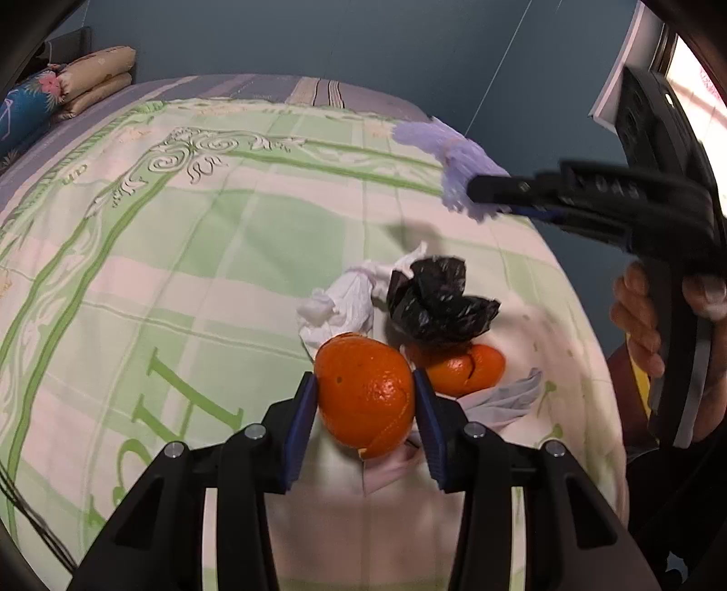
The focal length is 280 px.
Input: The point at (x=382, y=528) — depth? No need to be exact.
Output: approximately 12 cm
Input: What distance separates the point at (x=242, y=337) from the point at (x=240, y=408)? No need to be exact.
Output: approximately 5 cm
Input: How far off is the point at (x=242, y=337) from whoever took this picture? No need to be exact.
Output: approximately 18 cm
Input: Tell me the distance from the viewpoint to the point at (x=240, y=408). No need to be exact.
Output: approximately 15 cm
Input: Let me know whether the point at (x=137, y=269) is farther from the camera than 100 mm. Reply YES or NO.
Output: YES
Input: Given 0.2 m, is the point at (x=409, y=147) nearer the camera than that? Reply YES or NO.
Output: NO
